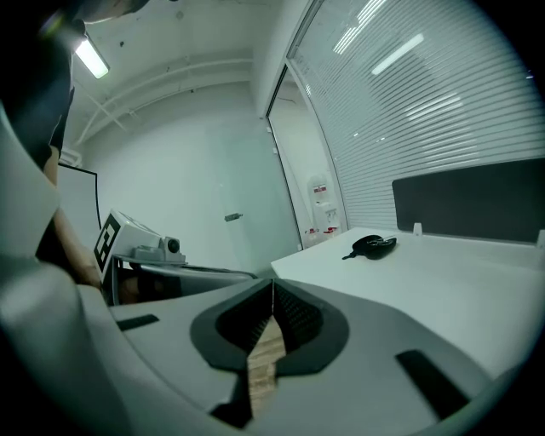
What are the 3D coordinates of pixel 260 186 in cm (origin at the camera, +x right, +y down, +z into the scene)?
(-17.6, -38.5, 157.6)

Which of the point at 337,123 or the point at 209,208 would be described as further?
the point at 209,208

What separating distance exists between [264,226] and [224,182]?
73.5cm

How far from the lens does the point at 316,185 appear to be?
1892 mm

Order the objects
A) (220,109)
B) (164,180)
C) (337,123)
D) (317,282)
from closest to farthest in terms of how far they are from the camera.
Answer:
(317,282) < (337,123) < (164,180) < (220,109)

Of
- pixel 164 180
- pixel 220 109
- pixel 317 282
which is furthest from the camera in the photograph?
pixel 220 109

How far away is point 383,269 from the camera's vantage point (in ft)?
1.004

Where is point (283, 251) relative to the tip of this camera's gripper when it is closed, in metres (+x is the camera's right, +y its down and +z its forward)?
(0.123, 0.393, 1.540)

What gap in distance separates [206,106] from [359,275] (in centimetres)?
243.4

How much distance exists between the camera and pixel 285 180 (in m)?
1.656

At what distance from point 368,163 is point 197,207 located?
165.4 cm

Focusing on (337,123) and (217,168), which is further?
(217,168)

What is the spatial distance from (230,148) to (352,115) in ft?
4.655

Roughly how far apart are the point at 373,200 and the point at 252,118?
1.836 meters

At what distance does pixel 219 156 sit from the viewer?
145.4 cm

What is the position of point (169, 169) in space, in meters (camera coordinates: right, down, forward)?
(-1.314, -0.613, 1.300)

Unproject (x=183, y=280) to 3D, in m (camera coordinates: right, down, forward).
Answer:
(-0.068, 0.047, 0.079)

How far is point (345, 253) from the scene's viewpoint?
48.4cm

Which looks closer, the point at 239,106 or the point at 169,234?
the point at 169,234

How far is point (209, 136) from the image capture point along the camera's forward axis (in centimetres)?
141.9

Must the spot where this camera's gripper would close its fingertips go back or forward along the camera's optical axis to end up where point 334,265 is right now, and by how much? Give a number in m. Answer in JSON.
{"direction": "forward", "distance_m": 0.325}

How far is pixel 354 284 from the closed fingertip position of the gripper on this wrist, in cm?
33.4

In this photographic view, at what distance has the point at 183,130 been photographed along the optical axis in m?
1.328

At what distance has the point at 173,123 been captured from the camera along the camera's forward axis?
50.62 inches

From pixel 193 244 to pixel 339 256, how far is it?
5.059 feet

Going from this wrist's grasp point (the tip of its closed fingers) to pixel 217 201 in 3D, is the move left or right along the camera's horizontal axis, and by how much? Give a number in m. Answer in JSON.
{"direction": "left", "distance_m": 0.672}

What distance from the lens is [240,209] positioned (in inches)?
59.97
